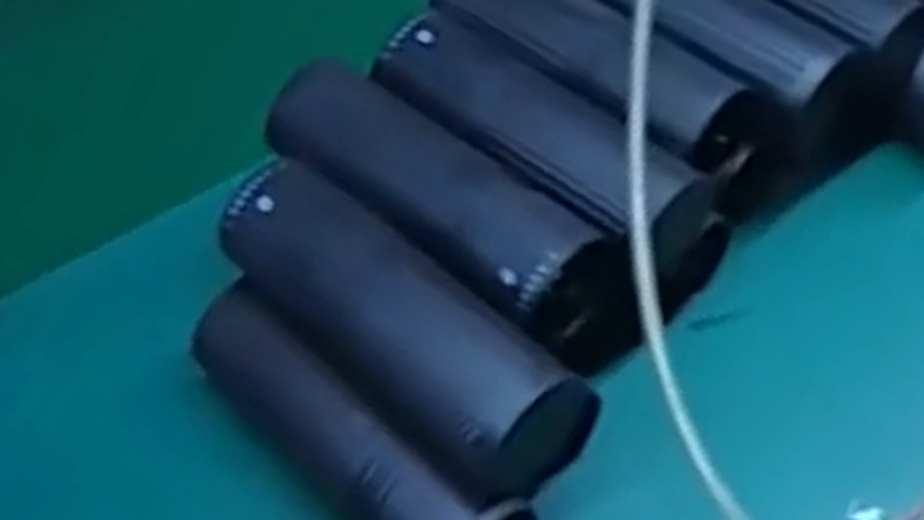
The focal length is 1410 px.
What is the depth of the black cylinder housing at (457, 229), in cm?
60.6
